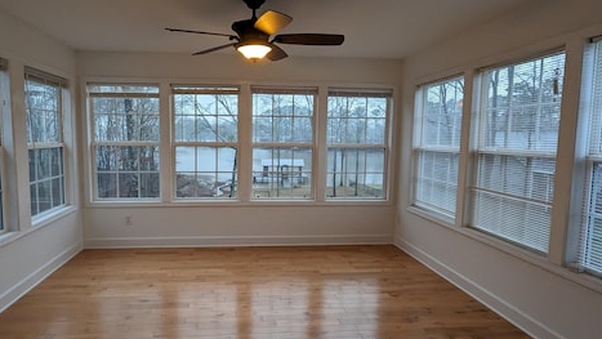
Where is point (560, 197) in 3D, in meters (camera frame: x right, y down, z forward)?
(1.71, 0.19, 2.50)

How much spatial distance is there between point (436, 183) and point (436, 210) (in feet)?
0.99

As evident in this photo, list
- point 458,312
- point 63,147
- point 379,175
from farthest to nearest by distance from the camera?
1. point 379,175
2. point 63,147
3. point 458,312

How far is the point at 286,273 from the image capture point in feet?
11.6

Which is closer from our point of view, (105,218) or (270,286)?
(270,286)

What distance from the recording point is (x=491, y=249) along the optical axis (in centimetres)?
310

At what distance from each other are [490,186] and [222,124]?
291 cm

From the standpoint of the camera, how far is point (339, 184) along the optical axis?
15.1ft

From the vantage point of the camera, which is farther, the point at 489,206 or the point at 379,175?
the point at 379,175

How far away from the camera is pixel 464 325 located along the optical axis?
2.79 meters

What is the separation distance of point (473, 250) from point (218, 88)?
320cm

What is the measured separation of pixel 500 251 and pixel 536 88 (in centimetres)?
131

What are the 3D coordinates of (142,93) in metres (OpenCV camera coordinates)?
(-1.94, -0.92, 3.91)

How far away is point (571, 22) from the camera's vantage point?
2414mm

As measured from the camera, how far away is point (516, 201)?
2946 mm

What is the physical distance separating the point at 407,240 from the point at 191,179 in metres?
2.82

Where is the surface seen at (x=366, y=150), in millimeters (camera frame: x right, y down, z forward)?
(837, -260, 4632)

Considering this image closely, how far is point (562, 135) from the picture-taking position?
97.5 inches

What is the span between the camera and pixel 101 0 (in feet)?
7.77

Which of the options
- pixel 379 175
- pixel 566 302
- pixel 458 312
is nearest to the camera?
pixel 566 302

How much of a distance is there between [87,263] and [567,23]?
15.3 feet

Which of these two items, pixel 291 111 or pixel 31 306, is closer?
pixel 31 306

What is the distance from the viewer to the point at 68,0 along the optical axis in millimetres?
2338
